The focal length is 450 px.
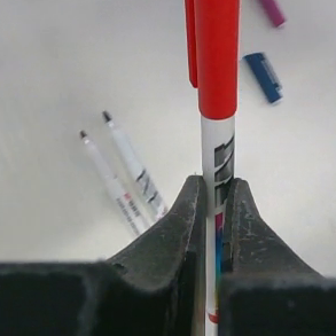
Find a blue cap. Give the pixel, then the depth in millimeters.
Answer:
[263,77], 331 millimeters

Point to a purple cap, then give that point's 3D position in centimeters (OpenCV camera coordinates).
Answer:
(269, 1), at (8.1, -13.5, 34.9)

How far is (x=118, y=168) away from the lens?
0.276m

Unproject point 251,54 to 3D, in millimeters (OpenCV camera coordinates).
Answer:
(63, -86, 331)

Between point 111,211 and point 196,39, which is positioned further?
point 111,211

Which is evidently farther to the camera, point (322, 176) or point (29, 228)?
point (322, 176)

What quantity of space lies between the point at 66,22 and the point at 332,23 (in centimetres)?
24.4

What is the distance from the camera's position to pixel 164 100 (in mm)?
299

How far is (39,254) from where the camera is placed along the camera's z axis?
24.9 cm

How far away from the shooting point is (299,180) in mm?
337

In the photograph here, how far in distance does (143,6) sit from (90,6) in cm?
3.7

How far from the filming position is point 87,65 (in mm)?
281

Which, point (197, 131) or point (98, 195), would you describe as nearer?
point (98, 195)

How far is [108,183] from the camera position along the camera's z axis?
270mm

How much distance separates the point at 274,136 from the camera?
1.096 ft

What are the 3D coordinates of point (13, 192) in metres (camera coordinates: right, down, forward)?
(-0.079, 0.012, 0.250)

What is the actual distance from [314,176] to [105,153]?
168 millimetres

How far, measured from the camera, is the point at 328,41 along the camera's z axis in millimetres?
383

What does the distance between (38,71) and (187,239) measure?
20.1cm
